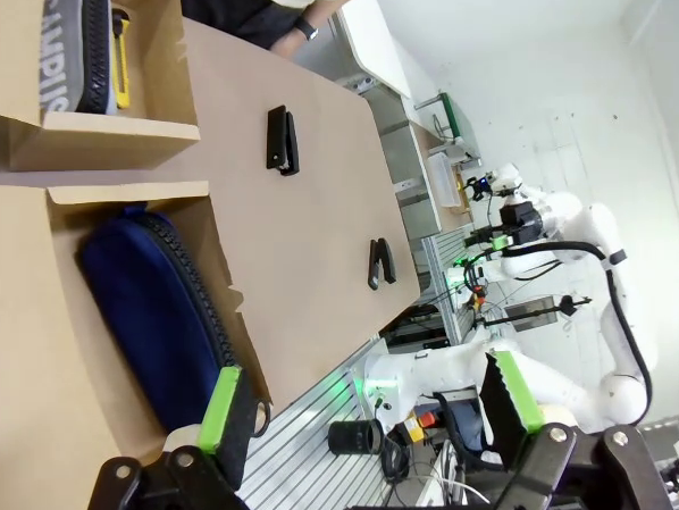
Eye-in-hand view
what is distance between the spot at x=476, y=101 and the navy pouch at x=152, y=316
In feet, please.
12.2
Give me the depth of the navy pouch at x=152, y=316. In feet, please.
1.1
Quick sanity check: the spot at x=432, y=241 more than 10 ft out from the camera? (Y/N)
N
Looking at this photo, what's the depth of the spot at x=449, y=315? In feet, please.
6.3
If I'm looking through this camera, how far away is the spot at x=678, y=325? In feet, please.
8.8
